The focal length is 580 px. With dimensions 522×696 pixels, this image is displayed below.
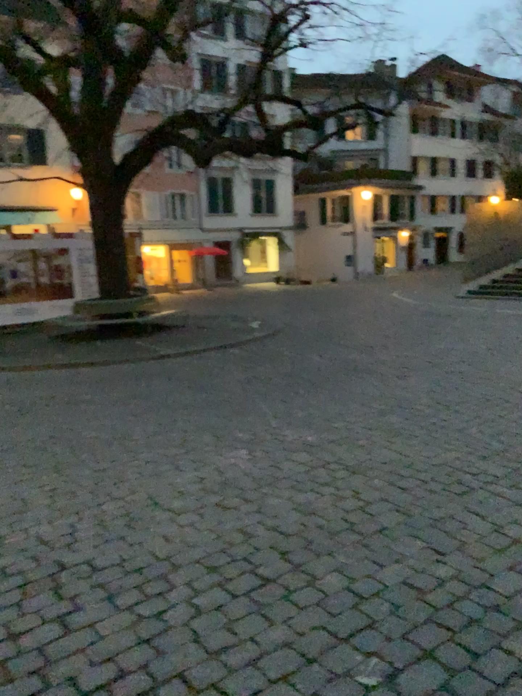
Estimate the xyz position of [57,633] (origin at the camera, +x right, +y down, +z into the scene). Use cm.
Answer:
(-78, 113, 224)

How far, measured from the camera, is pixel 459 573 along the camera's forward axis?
2.47m

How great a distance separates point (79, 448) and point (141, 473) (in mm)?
898

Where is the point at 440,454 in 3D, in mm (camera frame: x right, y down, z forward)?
(1234, 777, 3971)

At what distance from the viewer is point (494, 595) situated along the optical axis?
232 cm

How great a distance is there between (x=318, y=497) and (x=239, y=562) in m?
0.83

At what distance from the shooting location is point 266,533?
9.64ft

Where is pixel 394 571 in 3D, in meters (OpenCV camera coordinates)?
(0.58, 1.00, 2.52)

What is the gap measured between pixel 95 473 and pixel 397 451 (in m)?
2.10

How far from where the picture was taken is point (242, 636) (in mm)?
2143

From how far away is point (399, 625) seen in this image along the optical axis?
215cm

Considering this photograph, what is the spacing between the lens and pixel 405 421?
480cm

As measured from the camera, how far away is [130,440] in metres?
4.74

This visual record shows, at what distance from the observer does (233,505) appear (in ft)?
10.8

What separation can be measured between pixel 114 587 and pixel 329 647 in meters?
0.99

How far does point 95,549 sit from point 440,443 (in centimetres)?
251

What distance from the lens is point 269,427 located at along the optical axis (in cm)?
493
